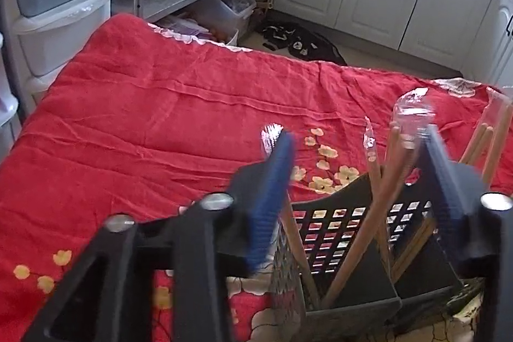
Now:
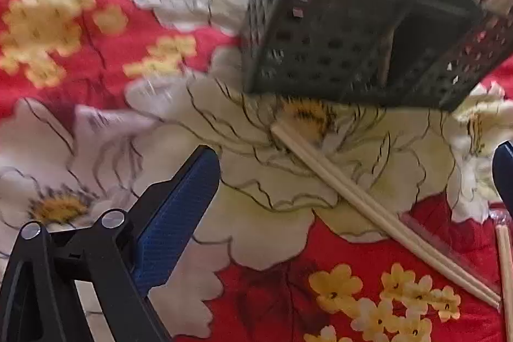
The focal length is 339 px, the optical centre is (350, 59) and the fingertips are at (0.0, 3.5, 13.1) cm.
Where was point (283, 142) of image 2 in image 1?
out of view
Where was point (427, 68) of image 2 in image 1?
[428, 307]
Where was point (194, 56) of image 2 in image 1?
[237, 326]
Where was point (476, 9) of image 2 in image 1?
[454, 281]
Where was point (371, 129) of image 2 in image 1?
out of view
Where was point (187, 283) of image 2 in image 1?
out of view
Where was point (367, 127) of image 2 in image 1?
out of view
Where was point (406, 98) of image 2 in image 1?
[413, 324]
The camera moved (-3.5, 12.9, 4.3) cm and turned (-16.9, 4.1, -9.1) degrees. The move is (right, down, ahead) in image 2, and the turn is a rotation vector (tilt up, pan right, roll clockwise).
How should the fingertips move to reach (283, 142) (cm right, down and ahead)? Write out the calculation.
Match in image 1: out of view, so can't triangulate
Depth ~ 18.1 cm
Right of the camera ~ -3.7 cm
Down from the camera ~ 4.6 cm
From the fingertips = (right, down, depth) - fingertips = (-3.7, 4.6, 18.1) - (0.0, 3.5, 13.1) = (-3.7, 1.1, 5.0) cm
Between the fingers? no
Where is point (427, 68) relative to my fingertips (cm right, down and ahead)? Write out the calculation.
Match in image 1: (428, 307)
Lens distortion: too large to triangulate
Depth ~ 21.6 cm
Right of the camera = (x - centre x) * depth / focal length = (427 - 350) * 21.6 / 339 = 4.9 cm
Down from the camera = (y - centre y) * depth / focal length = (68 - 59) * 21.6 / 339 = 0.6 cm
From the fingertips = (right, down, depth) - fingertips = (4.9, 0.6, 21.6) - (0.0, 3.5, 13.1) = (4.9, -2.9, 8.5) cm
Between the fingers? no
